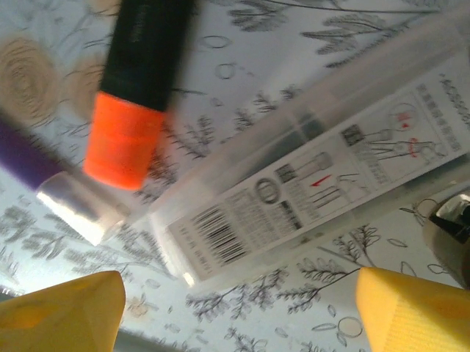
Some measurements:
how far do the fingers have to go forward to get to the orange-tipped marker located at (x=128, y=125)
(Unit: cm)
About 3.2 centimeters.
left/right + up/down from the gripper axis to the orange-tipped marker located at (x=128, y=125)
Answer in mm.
It's 40 millimeters to the left and 45 millimeters up in the gripper's frame.
